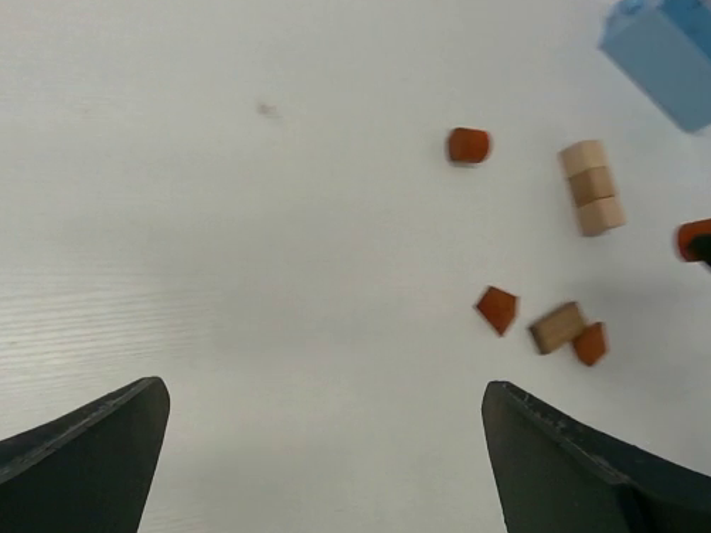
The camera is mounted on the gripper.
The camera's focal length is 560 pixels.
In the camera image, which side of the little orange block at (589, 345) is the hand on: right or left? left
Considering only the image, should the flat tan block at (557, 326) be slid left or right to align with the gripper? left
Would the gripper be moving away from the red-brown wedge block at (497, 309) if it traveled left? yes
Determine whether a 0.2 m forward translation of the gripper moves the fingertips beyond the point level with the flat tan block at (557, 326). no
